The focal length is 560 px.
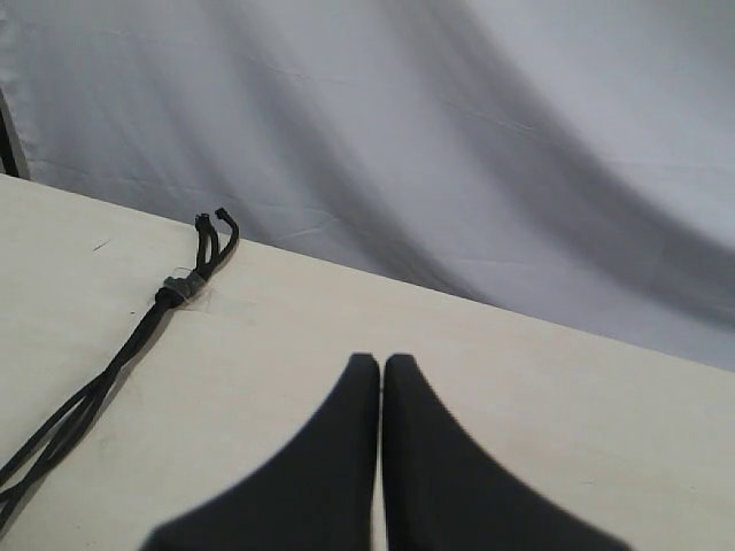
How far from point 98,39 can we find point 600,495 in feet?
3.217

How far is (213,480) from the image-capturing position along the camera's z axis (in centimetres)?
41.8

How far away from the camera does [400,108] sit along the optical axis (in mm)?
860

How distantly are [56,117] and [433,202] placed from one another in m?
0.732

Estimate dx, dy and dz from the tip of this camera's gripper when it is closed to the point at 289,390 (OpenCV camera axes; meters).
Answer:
(-0.068, 0.085, 0.370)

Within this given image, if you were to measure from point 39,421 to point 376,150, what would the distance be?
2.003 ft

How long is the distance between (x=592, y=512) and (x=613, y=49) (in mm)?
551

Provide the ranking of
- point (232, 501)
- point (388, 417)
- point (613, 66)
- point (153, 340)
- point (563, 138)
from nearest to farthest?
1. point (232, 501)
2. point (388, 417)
3. point (153, 340)
4. point (613, 66)
5. point (563, 138)

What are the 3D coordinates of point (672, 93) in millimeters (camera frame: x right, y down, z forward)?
(387, -203, 725)

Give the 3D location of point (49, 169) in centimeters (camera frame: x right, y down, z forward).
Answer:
(-63.7, -17.0, 114.9)

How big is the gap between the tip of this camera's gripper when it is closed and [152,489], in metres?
0.352

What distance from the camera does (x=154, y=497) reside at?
402mm

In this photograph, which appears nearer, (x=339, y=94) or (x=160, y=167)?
(x=339, y=94)

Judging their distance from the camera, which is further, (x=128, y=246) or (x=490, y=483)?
(x=128, y=246)

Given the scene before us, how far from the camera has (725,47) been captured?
680 mm

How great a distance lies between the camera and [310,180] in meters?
0.969

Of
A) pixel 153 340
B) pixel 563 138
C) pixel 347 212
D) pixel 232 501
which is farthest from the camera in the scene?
pixel 347 212

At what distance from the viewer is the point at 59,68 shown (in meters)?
1.017

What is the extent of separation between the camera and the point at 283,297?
584mm

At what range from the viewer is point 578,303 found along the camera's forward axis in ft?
3.098

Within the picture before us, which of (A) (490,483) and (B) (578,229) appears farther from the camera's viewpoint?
(B) (578,229)

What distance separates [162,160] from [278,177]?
0.759 ft

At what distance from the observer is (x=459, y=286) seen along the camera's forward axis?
985 millimetres

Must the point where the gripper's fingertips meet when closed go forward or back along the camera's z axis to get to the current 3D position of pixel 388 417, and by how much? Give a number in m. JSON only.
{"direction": "back", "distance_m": 0.020}

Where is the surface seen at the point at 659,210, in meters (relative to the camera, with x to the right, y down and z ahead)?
(0.410, -0.060, 0.798)

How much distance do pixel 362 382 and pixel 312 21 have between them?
2.666 feet

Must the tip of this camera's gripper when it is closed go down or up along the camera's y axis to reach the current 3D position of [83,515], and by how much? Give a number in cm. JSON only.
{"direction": "down", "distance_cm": 14.4}
